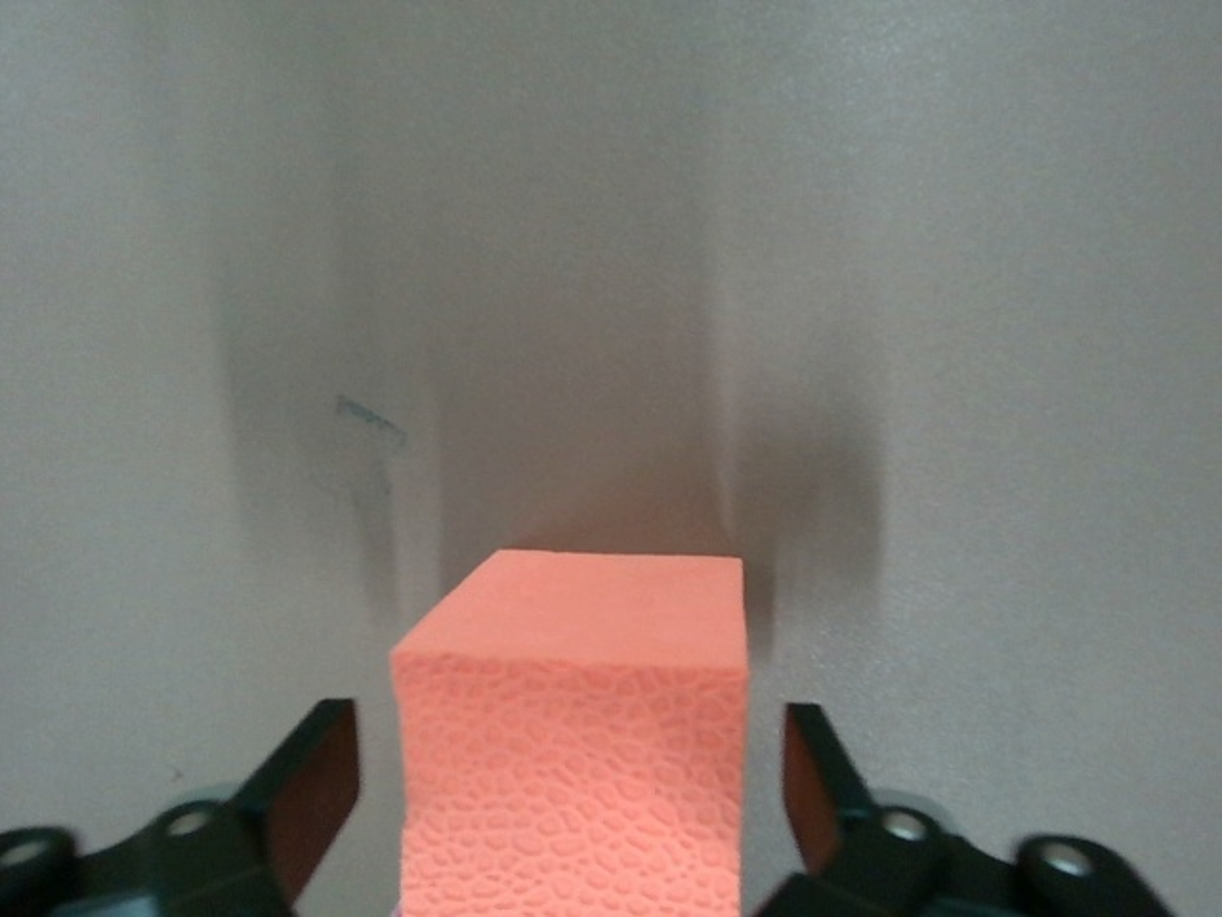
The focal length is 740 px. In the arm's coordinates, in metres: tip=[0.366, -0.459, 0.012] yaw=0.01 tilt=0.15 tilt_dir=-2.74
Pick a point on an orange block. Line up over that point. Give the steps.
Orange block: at (573, 746)
Spot straight below the gripper: (570, 746)
Offset right in the picture ≈ 0.009 m
Offset up in the picture ≈ 0.024 m
Picture right, in the arm's axes = (cos(yaw), sin(yaw)) = (cos(0.01), sin(0.01)) = (1.000, 0.010)
Picture up, in the arm's axes = (-sin(yaw), cos(yaw)) = (-0.010, 1.000)
Move = offset right × picture right + offset up × picture up = 0.009 × (1.000, 0.010) + 0.024 × (-0.010, 1.000) = (0.009, 0.024) m
Target = tip + move = (0.366, -0.459) + (0.009, 0.024) = (0.375, -0.435) m
Length of the move = √(0.009² + 0.024²) = 0.026 m
Lined up to begin with (within 0.02 m)? 0.026 ≥ 0.02, so no
